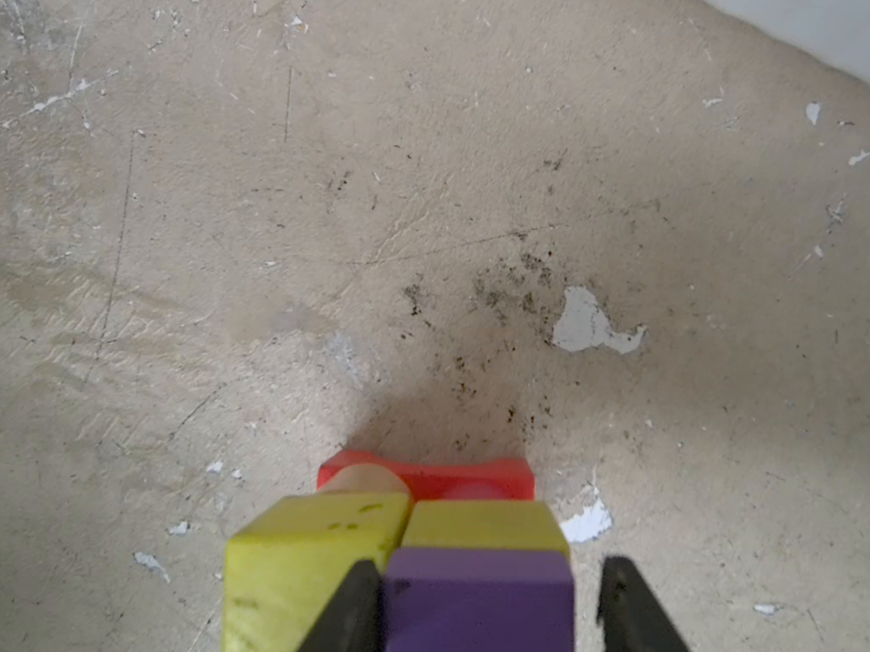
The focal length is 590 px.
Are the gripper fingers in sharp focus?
No, the gripper fingers look blurry.
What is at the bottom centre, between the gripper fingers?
It is a purple block.
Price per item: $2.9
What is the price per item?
$2.9 per item
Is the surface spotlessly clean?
No, it has dark specks, scratches and chipped patches.
